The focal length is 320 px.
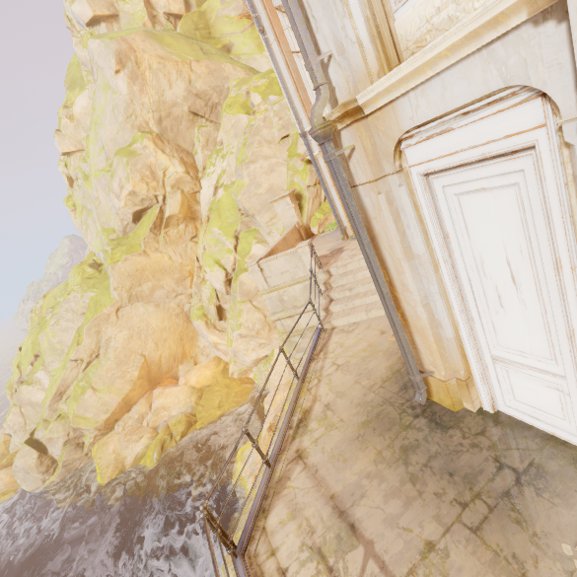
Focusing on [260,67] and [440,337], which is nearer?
[440,337]

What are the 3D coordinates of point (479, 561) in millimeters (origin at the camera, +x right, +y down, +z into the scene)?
(1998, 2850, 3299)

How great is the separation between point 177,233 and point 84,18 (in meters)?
20.3

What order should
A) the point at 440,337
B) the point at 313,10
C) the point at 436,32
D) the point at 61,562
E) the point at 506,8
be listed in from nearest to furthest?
1. the point at 506,8
2. the point at 436,32
3. the point at 313,10
4. the point at 440,337
5. the point at 61,562

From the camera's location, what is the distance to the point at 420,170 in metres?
3.53

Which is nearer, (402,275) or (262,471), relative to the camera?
(402,275)

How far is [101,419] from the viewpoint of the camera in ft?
74.6

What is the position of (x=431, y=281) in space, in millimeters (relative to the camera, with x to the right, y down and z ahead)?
(1931, -94, 4223)

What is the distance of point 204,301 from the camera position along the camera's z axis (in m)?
22.7

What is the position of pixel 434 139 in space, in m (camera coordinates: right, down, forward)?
(1.51, -1.54, 3.20)

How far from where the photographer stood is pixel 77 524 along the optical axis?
66.2 ft

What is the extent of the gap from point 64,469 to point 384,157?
30.3 metres

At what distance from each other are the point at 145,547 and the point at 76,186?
84.4 feet

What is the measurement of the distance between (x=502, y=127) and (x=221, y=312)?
21.6 m

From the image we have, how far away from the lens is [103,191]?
22.9 m

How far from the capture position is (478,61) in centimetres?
246

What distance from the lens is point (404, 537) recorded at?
3.79 m

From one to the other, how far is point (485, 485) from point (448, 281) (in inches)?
101

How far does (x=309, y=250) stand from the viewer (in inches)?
417

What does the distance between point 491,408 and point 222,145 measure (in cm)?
2088

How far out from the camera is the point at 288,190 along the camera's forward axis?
648 inches

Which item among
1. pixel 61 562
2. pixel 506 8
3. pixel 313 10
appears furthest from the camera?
pixel 61 562

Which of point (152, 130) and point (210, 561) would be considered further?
point (152, 130)
